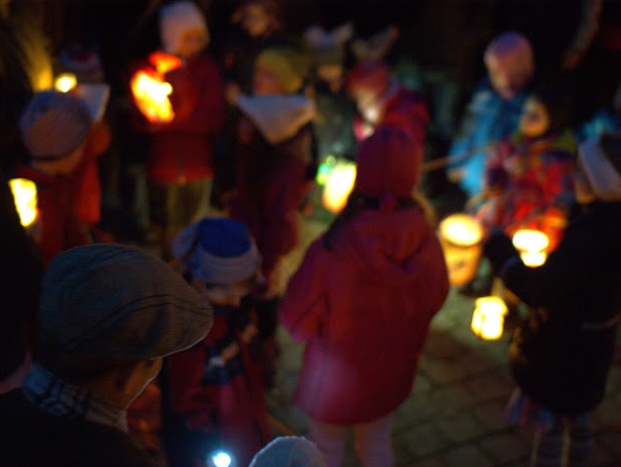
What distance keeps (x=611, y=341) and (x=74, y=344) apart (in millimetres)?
2952

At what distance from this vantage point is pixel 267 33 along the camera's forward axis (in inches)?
273

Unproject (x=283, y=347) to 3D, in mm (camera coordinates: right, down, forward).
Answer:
(-244, 1022, 5244)

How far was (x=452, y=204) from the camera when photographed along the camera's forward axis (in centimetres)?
830

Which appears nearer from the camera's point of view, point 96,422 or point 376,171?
point 96,422

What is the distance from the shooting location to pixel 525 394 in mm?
3525

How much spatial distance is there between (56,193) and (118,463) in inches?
97.9

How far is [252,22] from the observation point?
684 cm

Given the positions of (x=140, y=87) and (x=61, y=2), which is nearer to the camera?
(x=140, y=87)

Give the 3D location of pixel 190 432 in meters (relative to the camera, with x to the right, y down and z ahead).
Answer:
(-0.59, 0.98, 2.91)

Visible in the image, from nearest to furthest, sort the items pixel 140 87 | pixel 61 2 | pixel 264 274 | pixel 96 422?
pixel 96 422 < pixel 264 274 < pixel 140 87 < pixel 61 2

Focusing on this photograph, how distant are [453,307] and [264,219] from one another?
2.56 m

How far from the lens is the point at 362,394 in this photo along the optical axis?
316cm

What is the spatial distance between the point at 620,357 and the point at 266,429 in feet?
11.9

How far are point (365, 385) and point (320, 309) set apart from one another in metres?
0.51

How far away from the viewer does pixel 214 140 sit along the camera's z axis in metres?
5.97

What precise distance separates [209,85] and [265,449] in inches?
175

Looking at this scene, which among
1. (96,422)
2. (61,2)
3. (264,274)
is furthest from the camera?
(61,2)

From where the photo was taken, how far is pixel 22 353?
2.87 metres

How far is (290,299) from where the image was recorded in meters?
3.05

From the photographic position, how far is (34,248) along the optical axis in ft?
9.23

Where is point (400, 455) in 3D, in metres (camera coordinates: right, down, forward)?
(0.63, 1.56, 4.12)

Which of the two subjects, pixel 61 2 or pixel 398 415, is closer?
pixel 398 415
